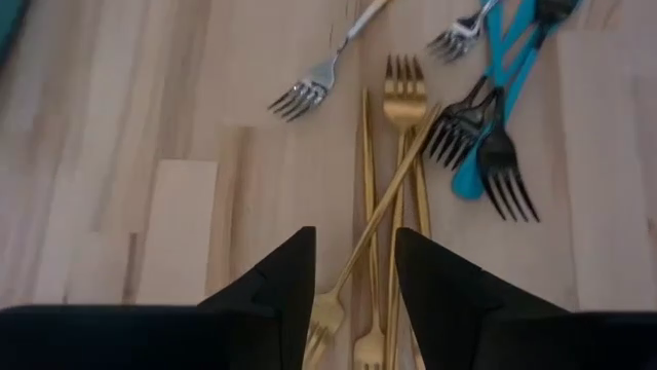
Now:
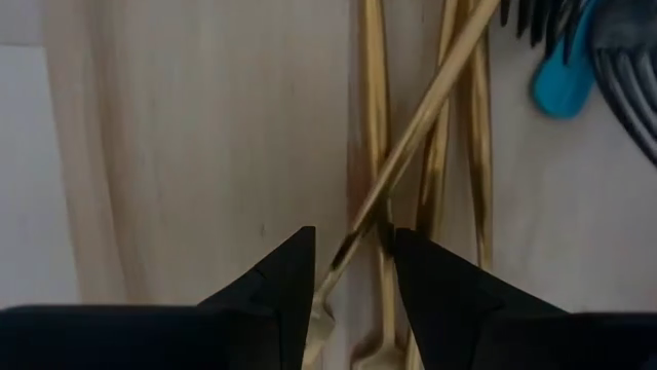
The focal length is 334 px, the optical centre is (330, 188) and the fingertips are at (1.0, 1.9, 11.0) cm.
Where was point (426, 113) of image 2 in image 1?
[392, 190]
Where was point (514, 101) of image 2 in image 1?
[443, 194]
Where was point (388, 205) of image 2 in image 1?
[374, 236]
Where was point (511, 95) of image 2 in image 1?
[442, 192]
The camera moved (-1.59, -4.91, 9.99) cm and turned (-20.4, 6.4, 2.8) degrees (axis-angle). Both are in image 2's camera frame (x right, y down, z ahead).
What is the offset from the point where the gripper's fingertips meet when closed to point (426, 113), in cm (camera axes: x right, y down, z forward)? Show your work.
Match in image 1: (392, 190)
Lens distortion: small
Corrected for the turn = (392, 190) rotated by (20.4, -6.4, -2.8) degrees = (353, 65)
Shift in x = 353 − 426 = -73 px
Pixels from centre = 353 − 330 = 23 px
Depth = (focal length × move right − pixels from centre × move ahead) ÷ shift = (334 × (-1.59) − 23 × 9.99) ÷ (-73) = (-531.06 − 229.77) ÷ (-73) = -760.83 ÷ (-73) = 10.4 cm
Right of the camera = (x − centre x) × depth ÷ focal length = (426 − 330) × 10.4 ÷ 334 = 3.0 cm
Down from the camera = (y − centre y) × depth ÷ focal length = (113 − 188) × 10.4 ÷ 334 = -2.3 cm
From the fingertips = (right, down, depth) − fingertips = (3.0, -2.3, 10.4) − (1.0, 1.9, 11.0) = (2.0, -4.2, -0.6) cm
Is that point where the fingertips would close? no
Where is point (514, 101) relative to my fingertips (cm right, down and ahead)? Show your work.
Match in image 1: (443, 194)
Lens distortion: small
Corrected for the turn = (443, 194) rotated by (20.4, -6.4, -2.8) degrees = (405, 67)
Shift in x = 405 − 514 = -109 px
Pixels from centre = 405 − 330 = 75 px
Depth = (focal length × move right − pixels from centre × move ahead) ÷ shift = (334 × (-1.59) − 75 × 9.99) ÷ (-109) = (-531.06 − 749.25) ÷ (-109) = -1280.31 ÷ (-109) = 11.7 cm
Right of the camera = (x − centre x) × depth ÷ focal length = (514 − 330) × 11.7 ÷ 334 = 6.4 cm
Down from the camera = (y − centre y) × depth ÷ focal length = (101 − 188) × 11.7 ÷ 334 = -3.0 cm
From the fingertips = (right, down, depth) − fingertips = (6.4, -3.0, 11.7) − (1.0, 1.9, 11.0) = (5.4, -4.9, 0.7) cm
Is that point where the fingertips would close? no
